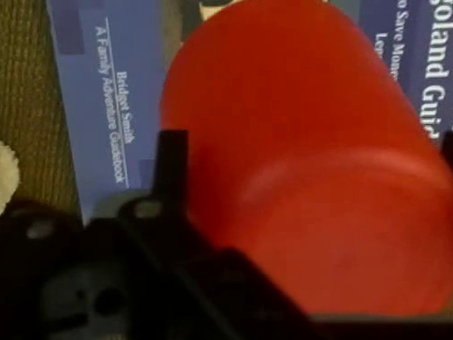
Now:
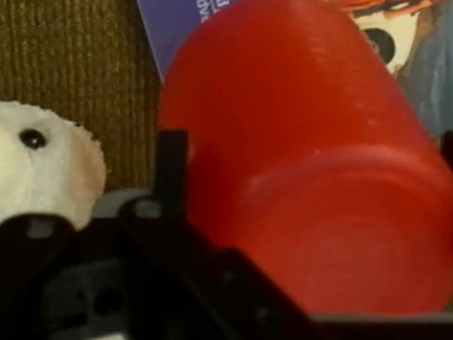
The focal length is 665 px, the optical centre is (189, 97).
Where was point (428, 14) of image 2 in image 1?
hidden
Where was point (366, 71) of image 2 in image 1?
moved
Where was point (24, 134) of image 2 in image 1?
out of view
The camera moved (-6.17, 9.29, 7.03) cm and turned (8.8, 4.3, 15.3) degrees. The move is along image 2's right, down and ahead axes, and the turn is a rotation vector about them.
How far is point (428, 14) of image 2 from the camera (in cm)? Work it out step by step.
Match in image 1: hidden, so can't triangulate
Depth ≈ 26.6 cm
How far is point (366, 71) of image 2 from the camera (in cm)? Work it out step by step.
Match in image 1: it moved, so can't triangulate
Depth ≈ 17.3 cm
